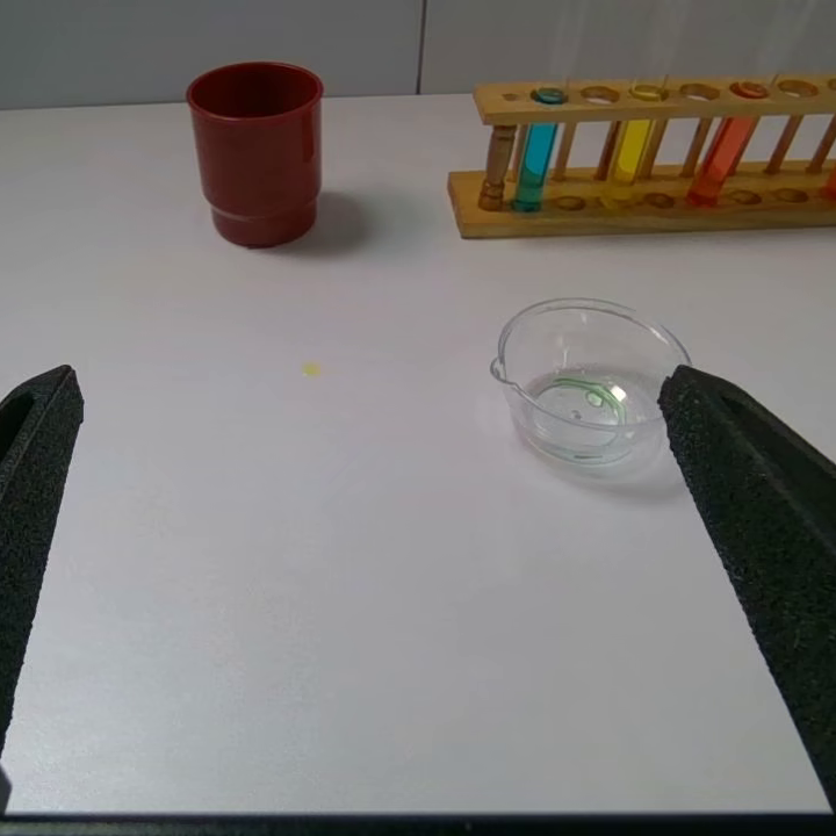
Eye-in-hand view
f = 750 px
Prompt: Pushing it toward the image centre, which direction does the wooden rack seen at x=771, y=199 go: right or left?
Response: Left.

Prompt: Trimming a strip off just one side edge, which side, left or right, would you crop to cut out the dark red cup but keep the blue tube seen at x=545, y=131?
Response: Left.

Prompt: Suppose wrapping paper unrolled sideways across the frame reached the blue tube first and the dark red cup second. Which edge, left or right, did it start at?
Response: Right.

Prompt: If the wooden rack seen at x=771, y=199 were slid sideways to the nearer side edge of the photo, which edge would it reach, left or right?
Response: Right.

